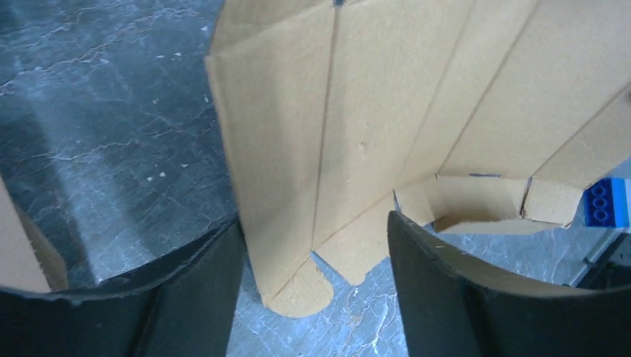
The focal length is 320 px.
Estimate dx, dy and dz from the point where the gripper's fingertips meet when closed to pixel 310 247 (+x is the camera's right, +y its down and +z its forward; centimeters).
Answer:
(-0.5, 2.9, 7.5)

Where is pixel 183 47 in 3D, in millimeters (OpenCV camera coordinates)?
(-88, -85, 205)

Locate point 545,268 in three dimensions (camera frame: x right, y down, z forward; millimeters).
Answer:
(266, 105, 376)

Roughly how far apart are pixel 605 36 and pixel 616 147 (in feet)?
0.373

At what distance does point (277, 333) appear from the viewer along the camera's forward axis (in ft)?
0.714

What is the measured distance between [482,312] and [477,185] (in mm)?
258

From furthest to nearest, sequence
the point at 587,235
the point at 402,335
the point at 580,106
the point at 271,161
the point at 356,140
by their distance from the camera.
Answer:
the point at 587,235 > the point at 402,335 > the point at 580,106 > the point at 356,140 > the point at 271,161

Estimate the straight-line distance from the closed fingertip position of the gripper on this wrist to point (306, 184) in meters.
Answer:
0.018

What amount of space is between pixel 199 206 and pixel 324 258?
9.7 centimetres

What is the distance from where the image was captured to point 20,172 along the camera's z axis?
0.162m

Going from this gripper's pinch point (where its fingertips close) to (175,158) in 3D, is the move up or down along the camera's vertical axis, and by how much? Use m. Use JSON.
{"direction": "up", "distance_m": 0.031}

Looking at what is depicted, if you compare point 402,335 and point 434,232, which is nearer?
point 402,335

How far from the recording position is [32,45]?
0.555 feet

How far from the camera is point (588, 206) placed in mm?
431

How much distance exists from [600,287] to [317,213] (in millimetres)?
438

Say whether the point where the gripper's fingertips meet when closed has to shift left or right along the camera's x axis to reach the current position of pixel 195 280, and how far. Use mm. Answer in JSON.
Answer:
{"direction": "left", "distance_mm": 32}

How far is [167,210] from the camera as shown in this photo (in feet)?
0.634

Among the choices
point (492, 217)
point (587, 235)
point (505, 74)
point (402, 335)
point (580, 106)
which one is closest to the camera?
point (505, 74)

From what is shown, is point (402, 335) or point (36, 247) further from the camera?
point (402, 335)

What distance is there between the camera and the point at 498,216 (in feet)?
0.954

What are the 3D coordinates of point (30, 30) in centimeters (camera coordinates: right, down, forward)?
(-15.4, -7.9, 16.9)

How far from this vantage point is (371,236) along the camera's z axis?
260 mm

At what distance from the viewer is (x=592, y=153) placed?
0.256 metres

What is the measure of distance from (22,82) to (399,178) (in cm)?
24.1

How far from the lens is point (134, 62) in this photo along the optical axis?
0.191 metres

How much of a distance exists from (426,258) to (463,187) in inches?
8.96
